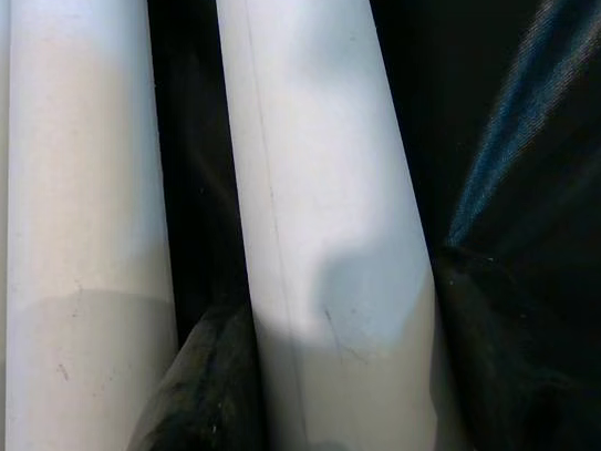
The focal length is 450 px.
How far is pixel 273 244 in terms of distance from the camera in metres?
0.082

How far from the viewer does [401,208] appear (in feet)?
0.271

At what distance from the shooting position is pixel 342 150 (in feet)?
0.272

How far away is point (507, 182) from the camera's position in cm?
9.5

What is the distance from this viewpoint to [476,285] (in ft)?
0.244

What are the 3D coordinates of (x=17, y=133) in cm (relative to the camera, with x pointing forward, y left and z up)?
(10.0, 6.3, 2.0)

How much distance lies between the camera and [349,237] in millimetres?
78

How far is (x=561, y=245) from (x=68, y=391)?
0.100 m

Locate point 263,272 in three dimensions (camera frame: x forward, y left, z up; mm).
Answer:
(83, 7, -9)

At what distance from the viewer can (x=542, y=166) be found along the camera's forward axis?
0.093 meters

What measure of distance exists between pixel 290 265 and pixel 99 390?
1.64 inches

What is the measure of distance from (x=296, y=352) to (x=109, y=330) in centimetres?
3.6

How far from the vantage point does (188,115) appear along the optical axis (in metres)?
0.114

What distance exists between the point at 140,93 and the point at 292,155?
0.045m

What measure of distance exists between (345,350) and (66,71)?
0.085 meters

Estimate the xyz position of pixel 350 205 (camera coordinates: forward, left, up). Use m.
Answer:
(0.080, -0.009, 0.004)

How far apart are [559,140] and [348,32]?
0.161ft

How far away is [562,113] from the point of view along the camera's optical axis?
0.092 meters
